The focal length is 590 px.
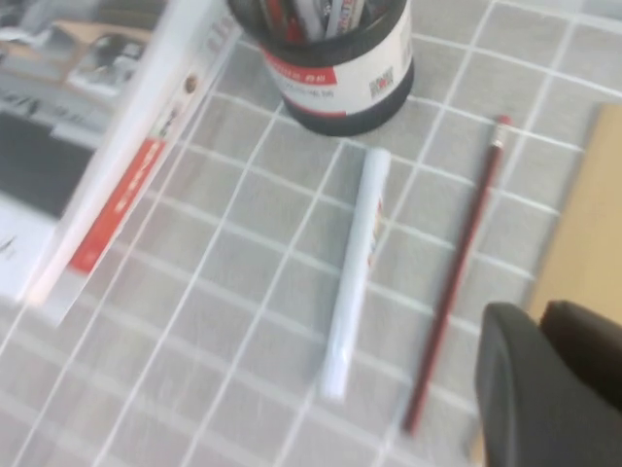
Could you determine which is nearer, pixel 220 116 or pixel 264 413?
pixel 264 413

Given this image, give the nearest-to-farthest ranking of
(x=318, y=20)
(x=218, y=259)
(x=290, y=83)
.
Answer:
(x=318, y=20)
(x=290, y=83)
(x=218, y=259)

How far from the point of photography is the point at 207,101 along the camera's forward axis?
0.396 meters

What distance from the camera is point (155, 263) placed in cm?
37.7

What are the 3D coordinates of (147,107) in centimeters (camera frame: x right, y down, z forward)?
(-9.8, -8.3, 36.9)

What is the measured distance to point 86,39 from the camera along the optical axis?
0.387 meters

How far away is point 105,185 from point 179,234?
5.4 cm

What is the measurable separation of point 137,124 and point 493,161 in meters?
0.216

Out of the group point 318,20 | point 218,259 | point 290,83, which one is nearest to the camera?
point 318,20

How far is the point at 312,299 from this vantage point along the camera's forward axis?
348 millimetres

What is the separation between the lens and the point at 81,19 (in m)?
0.392

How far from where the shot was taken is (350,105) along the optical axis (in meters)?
0.328

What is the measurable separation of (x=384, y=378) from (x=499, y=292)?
7.9cm

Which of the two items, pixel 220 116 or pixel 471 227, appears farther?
pixel 220 116

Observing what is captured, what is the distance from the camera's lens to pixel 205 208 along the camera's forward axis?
378 millimetres

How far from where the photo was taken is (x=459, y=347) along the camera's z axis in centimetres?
32.3

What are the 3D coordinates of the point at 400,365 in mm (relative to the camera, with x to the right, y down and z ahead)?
(54, 70, 327)

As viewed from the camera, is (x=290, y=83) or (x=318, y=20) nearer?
(x=318, y=20)

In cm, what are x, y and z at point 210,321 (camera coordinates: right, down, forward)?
(-5.7, 5.0, 35.9)

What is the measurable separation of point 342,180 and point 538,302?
5.18 inches

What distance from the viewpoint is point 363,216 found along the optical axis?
35.2cm

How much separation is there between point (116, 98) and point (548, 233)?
271 mm

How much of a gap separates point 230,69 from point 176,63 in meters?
0.040
